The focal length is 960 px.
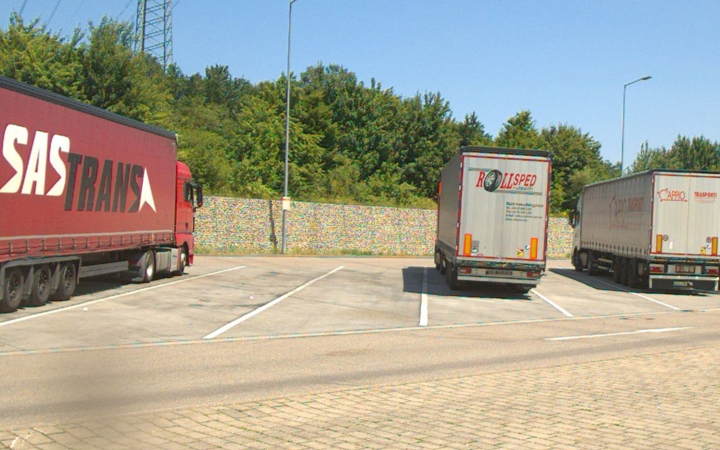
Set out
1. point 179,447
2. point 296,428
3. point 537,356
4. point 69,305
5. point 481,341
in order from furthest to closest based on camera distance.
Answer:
point 69,305
point 481,341
point 537,356
point 296,428
point 179,447

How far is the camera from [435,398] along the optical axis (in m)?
8.65

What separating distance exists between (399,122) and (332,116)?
4.70 meters

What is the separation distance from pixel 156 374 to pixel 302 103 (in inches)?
1821

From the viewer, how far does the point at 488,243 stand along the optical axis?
26689 millimetres

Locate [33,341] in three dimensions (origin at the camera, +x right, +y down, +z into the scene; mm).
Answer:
(-4857, 1659, 14720)

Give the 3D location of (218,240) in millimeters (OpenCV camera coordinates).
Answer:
(-6731, 690, 46692)

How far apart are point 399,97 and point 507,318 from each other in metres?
42.3

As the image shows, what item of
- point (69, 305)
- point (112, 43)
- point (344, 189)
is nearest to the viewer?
point (69, 305)

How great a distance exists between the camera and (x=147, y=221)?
1021 inches

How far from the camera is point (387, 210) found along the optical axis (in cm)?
5419

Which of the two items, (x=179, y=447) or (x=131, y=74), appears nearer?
(x=179, y=447)

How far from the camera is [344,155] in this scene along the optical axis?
56.5 meters

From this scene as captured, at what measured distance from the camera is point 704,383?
9926mm

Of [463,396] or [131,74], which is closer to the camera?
[463,396]

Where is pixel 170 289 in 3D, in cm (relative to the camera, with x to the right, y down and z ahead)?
(-483, 158, 2496)

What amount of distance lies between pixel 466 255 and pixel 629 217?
419 inches

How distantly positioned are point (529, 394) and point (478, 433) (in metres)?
2.02

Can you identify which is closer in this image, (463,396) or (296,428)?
(296,428)

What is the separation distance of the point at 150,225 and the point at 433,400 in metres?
18.8

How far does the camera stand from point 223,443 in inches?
265

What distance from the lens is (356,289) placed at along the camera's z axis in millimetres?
27482

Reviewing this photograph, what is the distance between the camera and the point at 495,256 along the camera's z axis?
26444 millimetres
